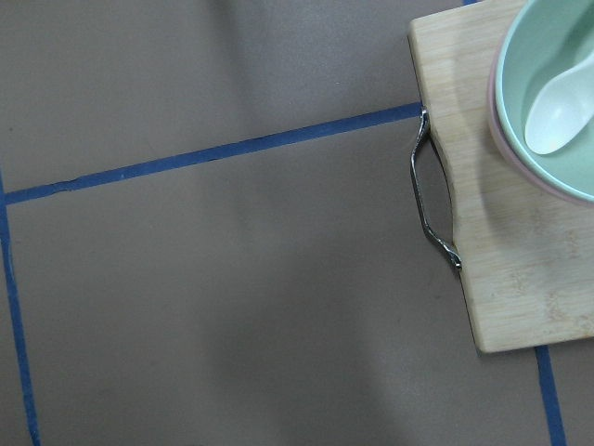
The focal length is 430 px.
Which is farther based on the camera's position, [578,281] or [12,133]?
[12,133]

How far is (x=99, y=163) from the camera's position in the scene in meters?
0.351

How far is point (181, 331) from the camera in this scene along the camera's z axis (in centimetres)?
33.9

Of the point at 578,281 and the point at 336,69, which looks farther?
the point at 336,69

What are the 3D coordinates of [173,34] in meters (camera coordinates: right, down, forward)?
(-0.100, -0.150, 0.344)

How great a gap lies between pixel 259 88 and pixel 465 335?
9.45 inches

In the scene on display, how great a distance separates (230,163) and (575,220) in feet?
0.812

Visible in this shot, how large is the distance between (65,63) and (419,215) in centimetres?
31.3

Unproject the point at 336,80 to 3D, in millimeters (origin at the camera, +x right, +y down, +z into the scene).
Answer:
(29, -107, 325)

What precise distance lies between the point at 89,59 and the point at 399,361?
344 millimetres

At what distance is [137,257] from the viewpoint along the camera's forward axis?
1.134ft

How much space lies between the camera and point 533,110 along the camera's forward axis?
262 mm

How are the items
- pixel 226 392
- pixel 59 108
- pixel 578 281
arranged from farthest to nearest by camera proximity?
pixel 59 108, pixel 226 392, pixel 578 281

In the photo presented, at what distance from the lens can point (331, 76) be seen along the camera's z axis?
0.326 meters

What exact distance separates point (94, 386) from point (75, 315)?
2.34 inches

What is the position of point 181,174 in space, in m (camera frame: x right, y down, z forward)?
(-0.093, -0.038, 0.341)

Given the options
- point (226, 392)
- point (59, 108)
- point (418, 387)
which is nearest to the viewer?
point (418, 387)

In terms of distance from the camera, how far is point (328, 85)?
1.069ft

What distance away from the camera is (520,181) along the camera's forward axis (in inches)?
11.45

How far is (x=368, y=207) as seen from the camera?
320 mm

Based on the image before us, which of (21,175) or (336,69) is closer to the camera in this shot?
(336,69)

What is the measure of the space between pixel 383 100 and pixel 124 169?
212mm

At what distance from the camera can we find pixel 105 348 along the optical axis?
13.71 inches
